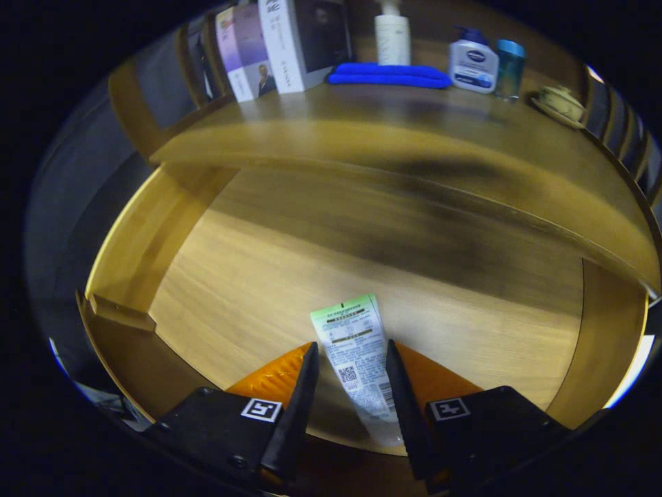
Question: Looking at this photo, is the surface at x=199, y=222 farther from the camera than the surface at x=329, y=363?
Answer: Yes

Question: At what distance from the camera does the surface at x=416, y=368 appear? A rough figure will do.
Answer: 100 mm

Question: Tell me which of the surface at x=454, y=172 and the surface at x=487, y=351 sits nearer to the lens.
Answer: The surface at x=454, y=172

